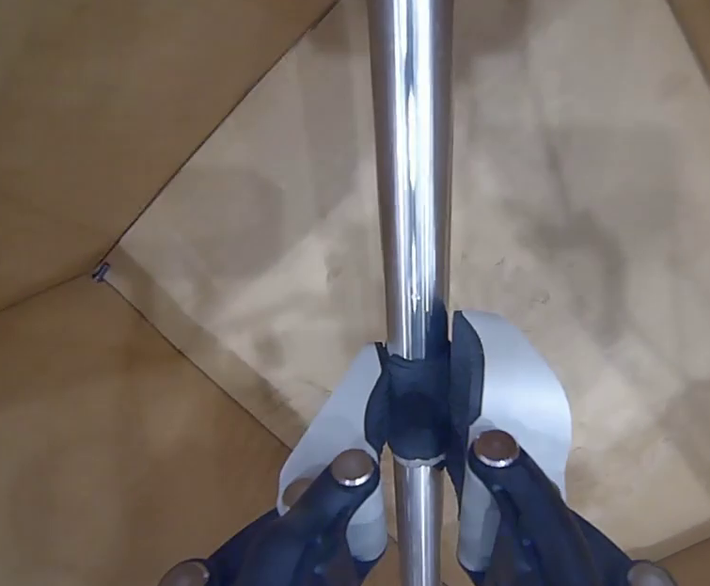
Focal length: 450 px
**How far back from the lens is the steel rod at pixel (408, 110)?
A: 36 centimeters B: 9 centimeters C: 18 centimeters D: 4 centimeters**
B

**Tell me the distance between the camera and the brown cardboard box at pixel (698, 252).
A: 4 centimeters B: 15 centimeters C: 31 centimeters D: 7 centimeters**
B

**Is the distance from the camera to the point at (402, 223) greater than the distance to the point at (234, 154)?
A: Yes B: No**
B

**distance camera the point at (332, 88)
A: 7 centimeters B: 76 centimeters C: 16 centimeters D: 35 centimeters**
C

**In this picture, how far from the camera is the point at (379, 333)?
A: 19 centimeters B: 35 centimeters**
A

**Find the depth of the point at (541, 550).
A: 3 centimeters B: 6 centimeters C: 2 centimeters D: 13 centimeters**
B

